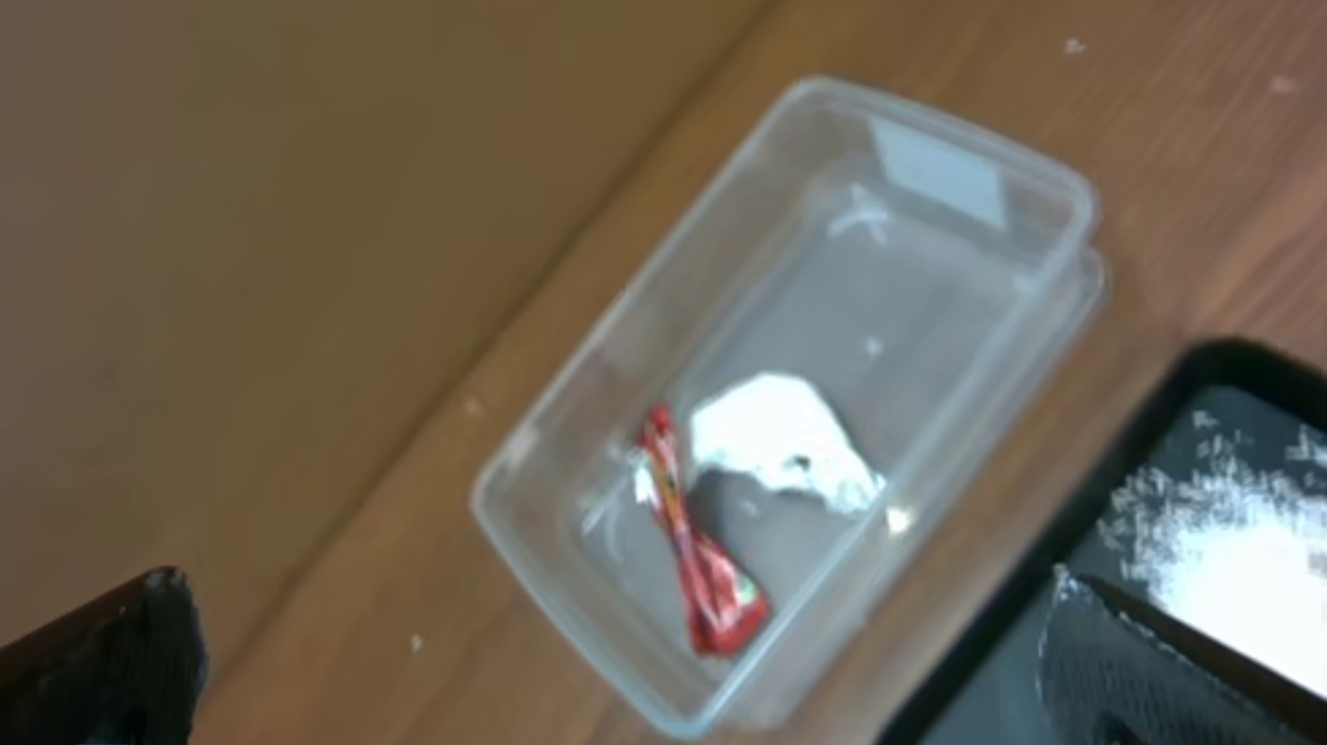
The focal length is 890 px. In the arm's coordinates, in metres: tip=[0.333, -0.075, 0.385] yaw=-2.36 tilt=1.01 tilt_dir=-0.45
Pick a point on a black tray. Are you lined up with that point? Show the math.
Black tray: pixel (955, 711)
Where the gripper would land if it went straight down: (1024, 740)
Offset right in the picture ≈ -0.028 m
Offset up in the picture ≈ 0.013 m
Picture right, in the arm's axes = (cos(yaw), sin(yaw)) = (cos(-2.36), sin(-2.36)) = (-0.710, -0.704)
Picture up, in the arm's axes = (-sin(yaw), cos(yaw)) = (0.704, -0.710)
Move = offset right × picture right + offset up × picture up = -0.028 × (-0.710, -0.704) + 0.013 × (0.704, -0.710) = (0.029, 0.010) m
Goal = tip + move = (0.333, -0.075) + (0.029, 0.010) = (0.362, -0.065) m
Distance to move = √(0.029² + 0.010²) = 0.031 m
Lined up (within 0.02 m)? 0.031 ≥ 0.02, so no
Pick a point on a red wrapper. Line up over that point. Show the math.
Red wrapper: pixel (719, 594)
Where the gripper would land if it went straight down: (1024, 740)
Offset right in the picture ≈ -0.140 m
Offset up in the picture ≈ 0.074 m
Picture right, in the arm's axes = (cos(yaw), sin(yaw)) = (cos(-2.36), sin(-2.36)) = (-0.710, -0.704)
Picture up, in the arm's axes = (-sin(yaw), cos(yaw)) = (0.704, -0.710)
Move = offset right × picture right + offset up × picture up = -0.140 × (-0.710, -0.704) + 0.074 × (0.704, -0.710) = (0.151, 0.046) m
Goal = tip + move = (0.333, -0.075) + (0.151, 0.046) = (0.484, -0.029) m
Distance to move = √(0.151² + 0.046²) = 0.158 m
Lined up already (within 0.02 m)? 0.158 ≥ 0.02, so no
